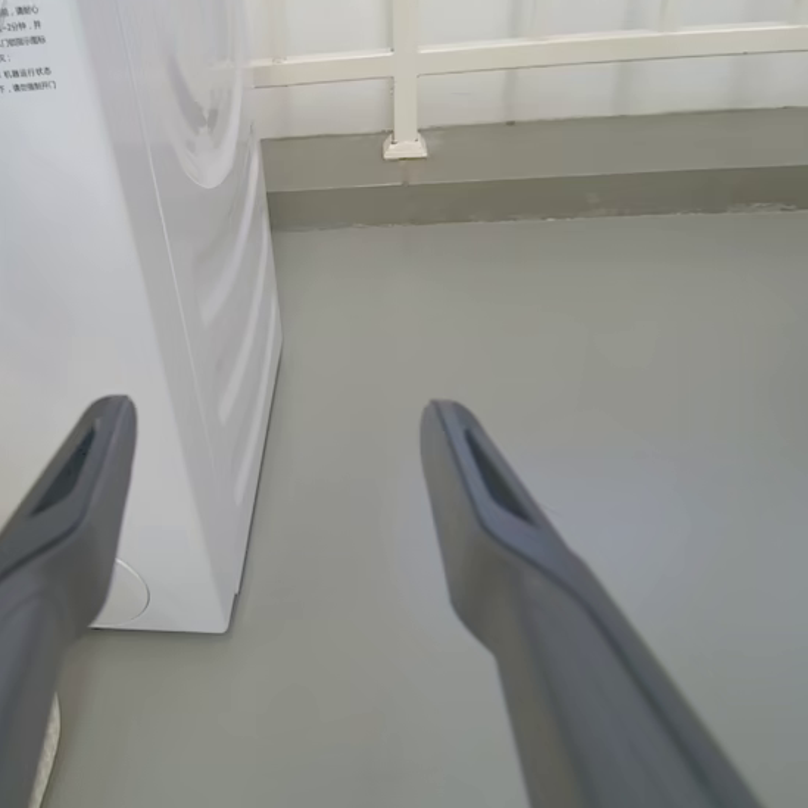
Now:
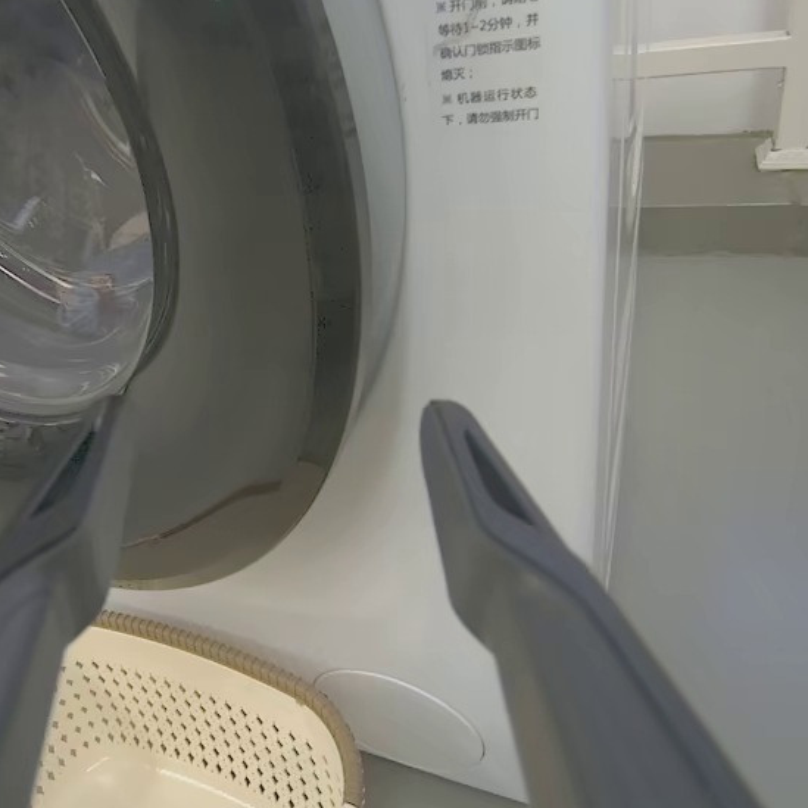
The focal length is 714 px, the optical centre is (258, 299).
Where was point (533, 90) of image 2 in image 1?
[48, 69]
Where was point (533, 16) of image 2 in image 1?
[37, 22]
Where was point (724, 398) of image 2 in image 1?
[356, 330]
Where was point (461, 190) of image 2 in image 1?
[20, 138]
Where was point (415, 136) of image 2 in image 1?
out of view
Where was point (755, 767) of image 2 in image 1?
[349, 574]
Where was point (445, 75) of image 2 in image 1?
out of view
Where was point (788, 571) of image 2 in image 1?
[385, 443]
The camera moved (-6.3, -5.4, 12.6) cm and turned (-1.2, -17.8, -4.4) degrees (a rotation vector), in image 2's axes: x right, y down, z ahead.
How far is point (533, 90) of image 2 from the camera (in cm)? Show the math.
Match in image 1: (48, 69)
Lens distortion: small
With the camera's turn undone = (48, 69) rotated by (1.2, 17.8, 4.4) degrees = (293, 55)
Disparity in x = 293 - 533 = -240 px
Pixels from centre = 293 - 258 = 35 px
Depth = (focal length * move right - pixels from centre * move ahead) / disparity = (714 * (-6.3) - 35 * 12.6) / (-240) = (-4498.2 - 441) / (-240) = -4939.2 / (-240) = 20.6 cm
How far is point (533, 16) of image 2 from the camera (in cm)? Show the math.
Match in image 1: (37, 22)
Lens distortion: small
With the camera's turn undone = (37, 22) rotated by (1.2, 17.8, 4.4) degrees = (286, 9)
Disparity in x = 286 - 533 = -247 px
Pixels from centre = 286 - 258 = 28 px
Depth = (focal length * move right - pixels from centre * move ahead) / disparity = (714 * (-6.3) - 28 * 12.6) / (-247) = (-4498.2 - 352.8) / (-247) = -4851 / (-247) = 19.6 cm
